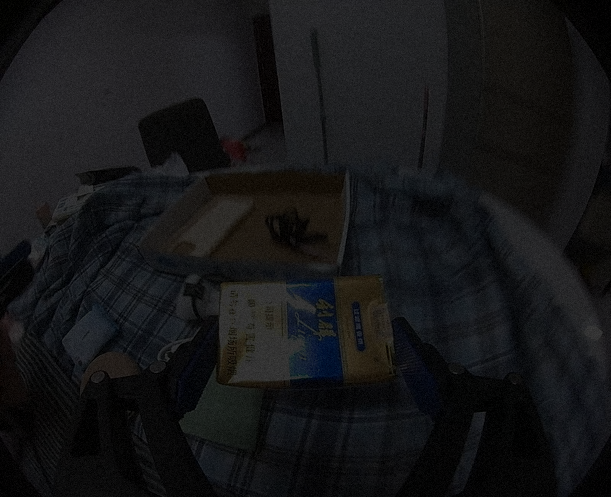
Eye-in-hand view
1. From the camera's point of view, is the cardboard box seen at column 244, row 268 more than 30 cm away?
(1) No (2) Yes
1
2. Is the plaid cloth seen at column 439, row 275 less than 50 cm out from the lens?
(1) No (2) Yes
2
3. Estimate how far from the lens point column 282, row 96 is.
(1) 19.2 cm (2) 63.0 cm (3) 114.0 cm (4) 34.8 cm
3
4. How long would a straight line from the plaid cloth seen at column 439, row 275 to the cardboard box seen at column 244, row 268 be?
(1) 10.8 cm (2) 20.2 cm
2
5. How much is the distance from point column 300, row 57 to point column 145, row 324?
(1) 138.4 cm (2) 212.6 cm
1
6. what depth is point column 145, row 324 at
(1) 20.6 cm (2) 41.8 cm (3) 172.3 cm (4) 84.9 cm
1
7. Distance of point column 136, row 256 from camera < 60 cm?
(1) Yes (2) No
1
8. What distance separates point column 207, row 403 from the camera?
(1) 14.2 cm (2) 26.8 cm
1
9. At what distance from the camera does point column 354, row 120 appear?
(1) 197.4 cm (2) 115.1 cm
2
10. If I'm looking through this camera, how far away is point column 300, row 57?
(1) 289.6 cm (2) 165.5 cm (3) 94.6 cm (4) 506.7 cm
3
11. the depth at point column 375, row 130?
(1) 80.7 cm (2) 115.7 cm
2
